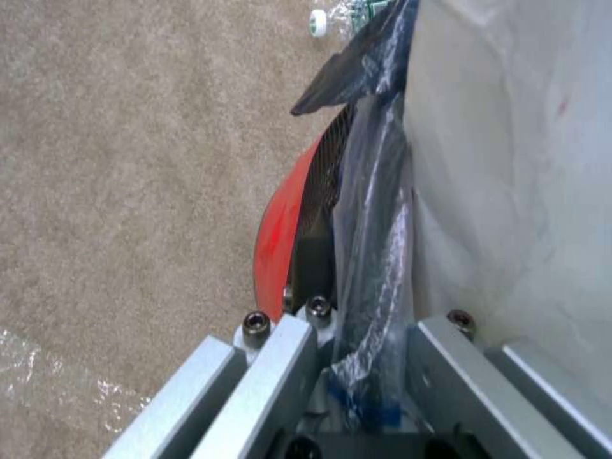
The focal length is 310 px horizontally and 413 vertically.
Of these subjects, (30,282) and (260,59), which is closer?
(30,282)

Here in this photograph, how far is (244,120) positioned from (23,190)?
285mm

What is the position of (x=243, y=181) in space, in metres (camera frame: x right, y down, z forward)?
(-0.088, -0.051, 0.456)

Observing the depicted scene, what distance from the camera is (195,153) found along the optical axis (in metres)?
0.45

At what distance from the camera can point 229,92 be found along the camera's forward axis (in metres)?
0.49

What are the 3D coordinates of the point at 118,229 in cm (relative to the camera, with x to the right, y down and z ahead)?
(-23.3, 0.2, 39.0)

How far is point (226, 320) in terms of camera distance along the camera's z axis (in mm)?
395

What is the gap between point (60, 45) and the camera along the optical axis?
1.458 ft

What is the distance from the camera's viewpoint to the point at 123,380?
1.136 ft

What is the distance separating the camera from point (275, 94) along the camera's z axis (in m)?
0.52

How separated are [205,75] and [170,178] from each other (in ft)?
0.48

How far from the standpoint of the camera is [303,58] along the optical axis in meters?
0.56

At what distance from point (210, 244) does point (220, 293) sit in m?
0.05

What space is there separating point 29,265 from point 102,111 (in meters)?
0.17

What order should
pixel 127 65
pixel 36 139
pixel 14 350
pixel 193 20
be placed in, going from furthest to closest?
pixel 193 20, pixel 127 65, pixel 36 139, pixel 14 350

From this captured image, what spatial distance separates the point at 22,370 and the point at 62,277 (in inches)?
3.08

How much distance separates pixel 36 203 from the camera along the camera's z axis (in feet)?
1.23

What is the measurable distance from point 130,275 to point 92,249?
0.05 m

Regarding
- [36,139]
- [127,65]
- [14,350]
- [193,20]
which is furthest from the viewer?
[193,20]

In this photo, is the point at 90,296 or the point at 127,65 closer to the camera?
the point at 90,296

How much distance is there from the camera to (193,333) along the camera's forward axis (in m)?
0.38

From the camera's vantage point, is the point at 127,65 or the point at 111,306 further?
the point at 127,65

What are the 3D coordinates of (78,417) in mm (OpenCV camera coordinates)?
(-238, 151, 326)
